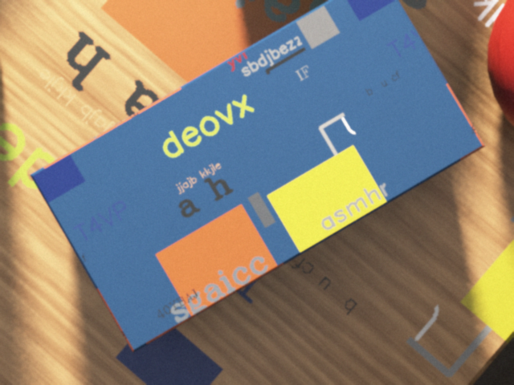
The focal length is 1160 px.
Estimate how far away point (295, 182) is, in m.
0.38
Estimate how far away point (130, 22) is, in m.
0.46
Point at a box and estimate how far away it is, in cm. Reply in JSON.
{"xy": [255, 163], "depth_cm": 37.9}
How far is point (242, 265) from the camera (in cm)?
37.8
